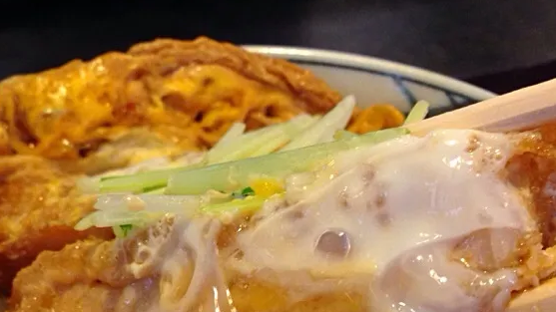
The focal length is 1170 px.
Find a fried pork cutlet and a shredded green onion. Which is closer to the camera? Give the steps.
Fried pork cutlet: pixel (331, 263), depth ≈ 17.1 cm
Shredded green onion: pixel (232, 170), depth ≈ 19.2 cm
Comparison: 17.1 < 19.2
Closer to the camera: fried pork cutlet
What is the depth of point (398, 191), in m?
0.17
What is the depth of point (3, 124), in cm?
24.0
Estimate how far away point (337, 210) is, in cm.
17.3
